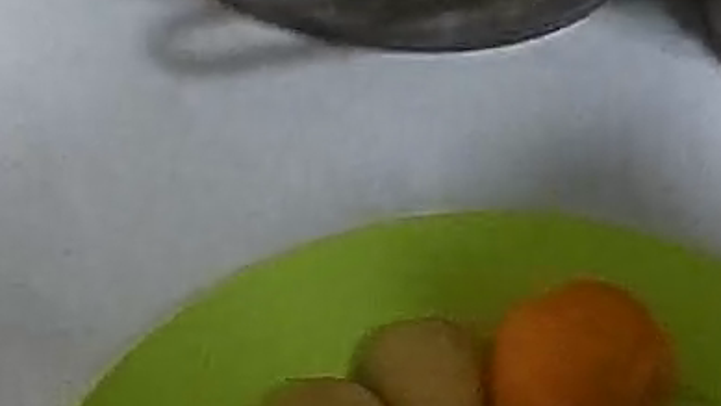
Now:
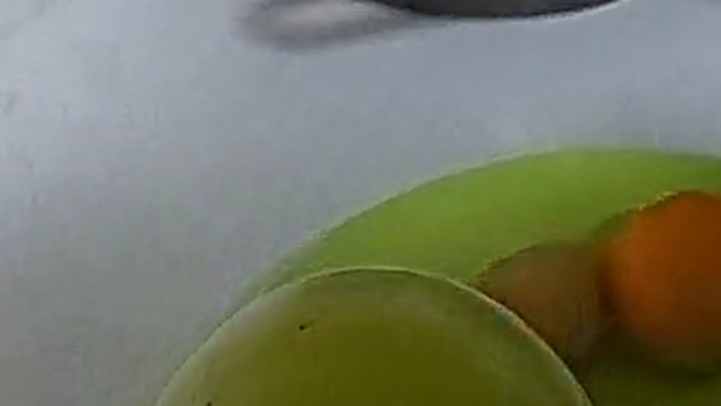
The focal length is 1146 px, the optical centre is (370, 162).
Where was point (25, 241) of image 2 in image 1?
out of view
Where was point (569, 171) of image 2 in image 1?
[468, 232]
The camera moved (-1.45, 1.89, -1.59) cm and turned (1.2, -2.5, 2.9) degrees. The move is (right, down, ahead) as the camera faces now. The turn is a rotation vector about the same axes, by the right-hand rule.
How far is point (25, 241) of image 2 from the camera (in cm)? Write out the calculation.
Same point in image 1: out of view, so can't triangulate
Depth by eye ≈ 30.3 cm
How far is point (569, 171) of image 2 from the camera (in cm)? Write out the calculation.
Same point in image 1: (468, 232)
Lens distortion: small
Corrected for the turn = (468, 232) rotated by (-1.2, 2.5, -2.9) degrees = (523, 250)
Shift in y = 250 - 171 = 79 px
Pixels from centre = 250 - 162 = 88 px
Depth = (focal length × move down - pixels from centre × move ahead) / shift = (1146 × 1.89 - 88 × (-1.59)) / 79 = (2165.94 - (-139.92)) / 79 = 2305.86 / 79 = 29.2 cm
